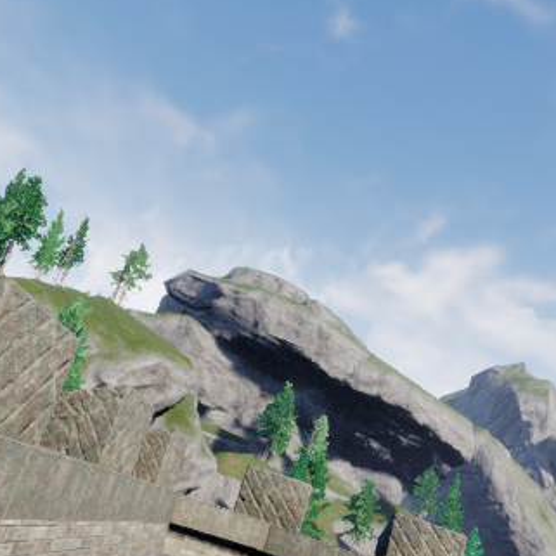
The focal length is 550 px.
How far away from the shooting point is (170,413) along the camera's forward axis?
62892 millimetres

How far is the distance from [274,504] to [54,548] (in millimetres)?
6988

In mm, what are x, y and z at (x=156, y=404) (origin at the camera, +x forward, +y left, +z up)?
(49108, 11430, -11879)

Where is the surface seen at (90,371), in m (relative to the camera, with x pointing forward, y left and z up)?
(42.44, 15.27, -7.68)

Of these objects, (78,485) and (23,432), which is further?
(78,485)

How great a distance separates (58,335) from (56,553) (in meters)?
2.03

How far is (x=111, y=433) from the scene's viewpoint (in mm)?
5978

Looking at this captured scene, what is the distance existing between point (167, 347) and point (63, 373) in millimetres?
52309

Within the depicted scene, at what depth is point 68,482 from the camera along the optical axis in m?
4.37

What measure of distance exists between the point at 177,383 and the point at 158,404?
3000 mm

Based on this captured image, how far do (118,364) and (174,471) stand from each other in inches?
1445

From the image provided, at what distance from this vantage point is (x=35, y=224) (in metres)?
56.4

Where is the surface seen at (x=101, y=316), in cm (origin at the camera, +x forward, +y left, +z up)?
(5121, 1719, -385)

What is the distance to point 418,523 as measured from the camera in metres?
10.7

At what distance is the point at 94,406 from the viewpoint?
20.0ft

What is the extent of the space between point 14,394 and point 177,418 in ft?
197

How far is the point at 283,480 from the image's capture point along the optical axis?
36.0 ft

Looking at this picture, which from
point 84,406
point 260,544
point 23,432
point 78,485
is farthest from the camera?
point 260,544

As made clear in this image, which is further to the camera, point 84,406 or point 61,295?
point 61,295

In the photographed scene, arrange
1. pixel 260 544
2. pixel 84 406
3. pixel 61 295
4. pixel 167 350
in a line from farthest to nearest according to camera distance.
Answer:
pixel 167 350, pixel 61 295, pixel 260 544, pixel 84 406

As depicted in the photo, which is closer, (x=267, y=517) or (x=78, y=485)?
(x=78, y=485)

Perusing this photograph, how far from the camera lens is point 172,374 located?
169 ft

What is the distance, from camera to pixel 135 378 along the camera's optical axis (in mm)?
44781
